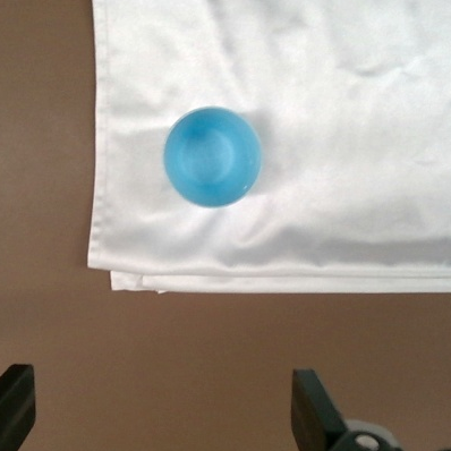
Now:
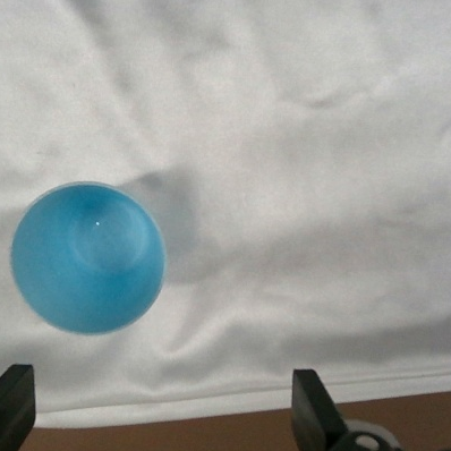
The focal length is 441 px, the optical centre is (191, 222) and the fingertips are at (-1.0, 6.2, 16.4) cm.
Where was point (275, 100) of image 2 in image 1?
[334, 67]
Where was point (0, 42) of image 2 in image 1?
[145, 9]
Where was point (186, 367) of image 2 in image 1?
[252, 254]
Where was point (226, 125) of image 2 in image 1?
[297, 83]
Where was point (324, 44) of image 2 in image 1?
[374, 29]
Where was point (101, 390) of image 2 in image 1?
[193, 263]
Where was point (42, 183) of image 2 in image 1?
[164, 113]
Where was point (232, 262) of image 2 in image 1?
[292, 183]
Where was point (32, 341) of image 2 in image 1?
[147, 225]
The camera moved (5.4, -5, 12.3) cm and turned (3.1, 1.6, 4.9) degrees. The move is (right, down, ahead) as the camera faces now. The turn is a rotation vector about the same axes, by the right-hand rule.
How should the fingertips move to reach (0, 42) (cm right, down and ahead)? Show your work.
Same point in image 1: (145, 9)
Lens distortion: small
Without the rotation = (145, 9) rotated by (-3.1, -1.6, -4.9) degrees = (117, 42)
Shift in x = 117 − 0 = 117 px
Pixels from centre = 117 − 191 = -74 px
Depth = (focal length × move right − pixels from centre × move ahead) / shift = (441 × 5.4 − (-74) × 12.3) / 117 = (2381.4 − (-910.2)) / 117 = 3291.6 / 117 = 28.1 cm
Right of the camera ≈ -12.3 cm
Down from the camera ≈ -11.6 cm
Offset = (right, down, depth) − fingertips = (-12.3, -11.6, 28.1) − (-1.0, 6.2, 16.4) = (-11.3, -17.8, 11.7) cm
If I closed now, would that point be between the fingertips? no
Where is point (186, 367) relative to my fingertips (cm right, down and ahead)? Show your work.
Same point in image 1: (252, 254)
Lens distortion: small
Without the rotation = (252, 254) rotated by (-3.1, -1.6, -4.9) degrees = (243, 273)
Shift in y = 273 − 367 = -94 px
Pixels from centre = 273 − 222 = 51 px
Depth = (focal length × move down − pixels from centre × move ahead) / shift = (441 × (-5) − 51 × 12.3) / (-94) = (-2205 − 627.3) / (-94) = -2832.3 / (-94) = 30.1 cm
Right of the camera = (x − centre x) × depth / focal length = (186 − 191) × 30.1 / 441 = -0.3 cm
Down from the camera = (y − centre y) × depth / focal length = (367 − 222) × 30.1 / 441 = 9.9 cm
Offset = (right, down, depth) − fingertips = (-0.3, 9.9, 30.1) − (-1.0, 6.2, 16.4) = (0.7, 3.7, 13.7) cm
If I closed now, would that point be between the fingertips? no
